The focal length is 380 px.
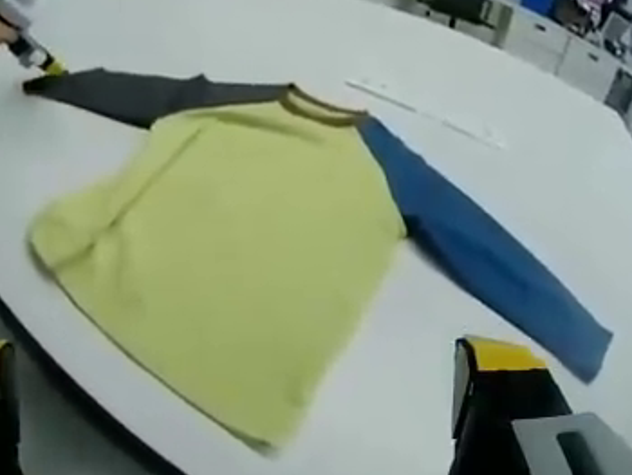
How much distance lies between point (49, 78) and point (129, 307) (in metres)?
0.47

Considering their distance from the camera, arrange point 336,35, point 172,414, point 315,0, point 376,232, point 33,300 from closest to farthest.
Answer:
point 172,414 → point 33,300 → point 376,232 → point 336,35 → point 315,0

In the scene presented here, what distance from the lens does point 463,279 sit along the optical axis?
371mm

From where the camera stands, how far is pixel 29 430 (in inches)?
8.34

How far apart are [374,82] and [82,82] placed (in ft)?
1.64

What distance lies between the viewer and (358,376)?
293 mm

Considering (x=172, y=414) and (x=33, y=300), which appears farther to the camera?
(x=33, y=300)

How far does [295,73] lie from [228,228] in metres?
0.36

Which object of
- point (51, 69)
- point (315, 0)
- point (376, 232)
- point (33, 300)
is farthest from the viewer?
point (315, 0)

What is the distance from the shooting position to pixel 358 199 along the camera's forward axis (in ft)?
1.37

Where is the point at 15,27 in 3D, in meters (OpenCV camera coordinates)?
(-0.417, -0.290, 0.354)

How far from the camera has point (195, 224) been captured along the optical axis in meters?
0.35

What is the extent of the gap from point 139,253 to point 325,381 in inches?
7.72

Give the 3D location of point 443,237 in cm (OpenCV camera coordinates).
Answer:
(13.5, 0.3, 39.1)

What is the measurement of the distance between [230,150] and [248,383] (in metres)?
0.27

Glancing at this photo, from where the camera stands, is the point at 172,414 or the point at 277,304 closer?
the point at 172,414

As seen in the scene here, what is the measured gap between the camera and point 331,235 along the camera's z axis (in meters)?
0.38

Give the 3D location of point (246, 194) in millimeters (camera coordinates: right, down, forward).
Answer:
(-73, -45, 395)

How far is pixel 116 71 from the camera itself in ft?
1.73

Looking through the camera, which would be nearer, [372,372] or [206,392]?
[206,392]

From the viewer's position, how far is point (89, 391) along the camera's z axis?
0.773ft

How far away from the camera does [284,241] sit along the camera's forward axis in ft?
1.19

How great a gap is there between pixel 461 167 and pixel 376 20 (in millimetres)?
595
